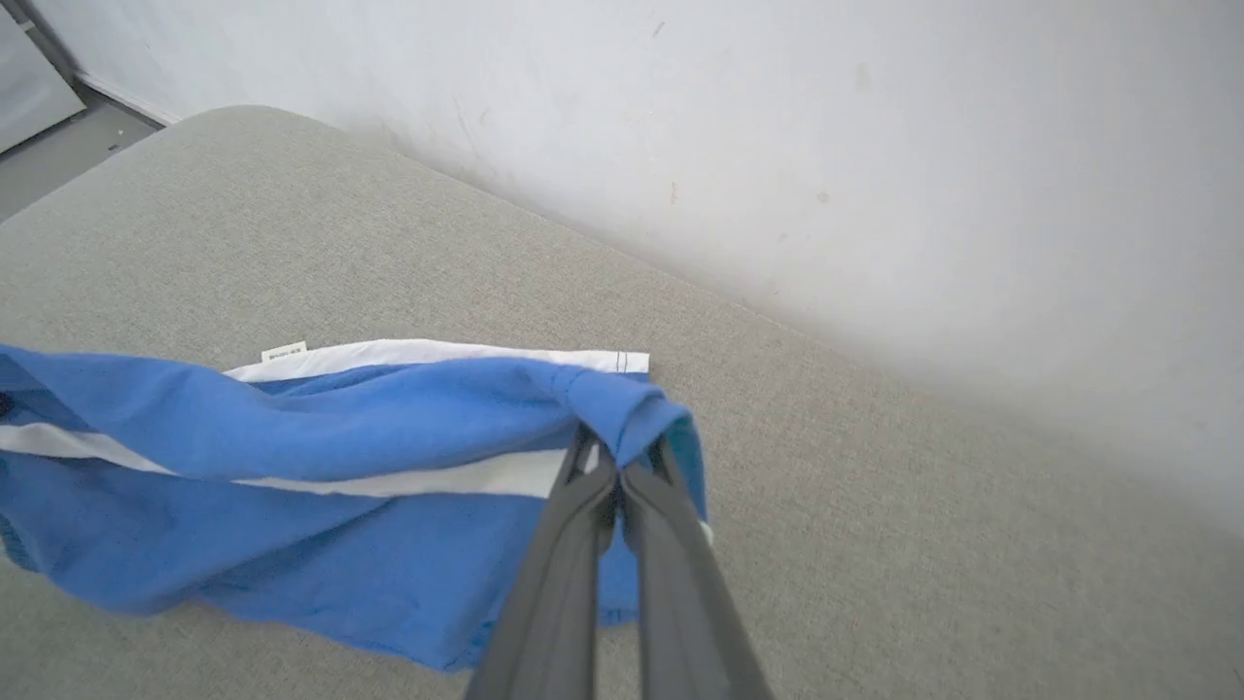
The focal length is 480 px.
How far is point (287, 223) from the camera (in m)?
0.391
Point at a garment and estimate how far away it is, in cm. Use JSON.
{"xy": [347, 526], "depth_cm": 21.7}
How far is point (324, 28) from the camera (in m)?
0.550
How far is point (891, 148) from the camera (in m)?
0.311
